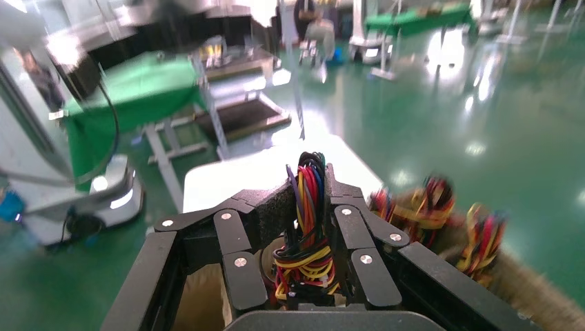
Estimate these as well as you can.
- range delta pixel 478,124 minus pixel 572,218: 0.9 m
- camera range to pixel 205,132: 1.9 m
- estimated depth of pixel 417,144: 2.3 m
- sensor-to-pixel 414,149 distance: 2.3 m
